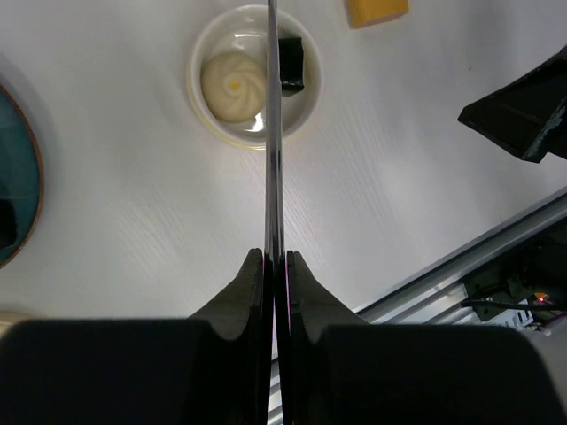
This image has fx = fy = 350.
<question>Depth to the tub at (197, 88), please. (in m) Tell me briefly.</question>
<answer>The tub at (197, 88) appears at a camera distance of 0.274 m.</answer>
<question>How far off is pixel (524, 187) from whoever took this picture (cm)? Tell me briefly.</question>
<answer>The distance between the lens and pixel (524, 187) is 41.7 cm.</answer>
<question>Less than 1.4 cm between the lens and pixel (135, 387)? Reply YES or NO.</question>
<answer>NO</answer>
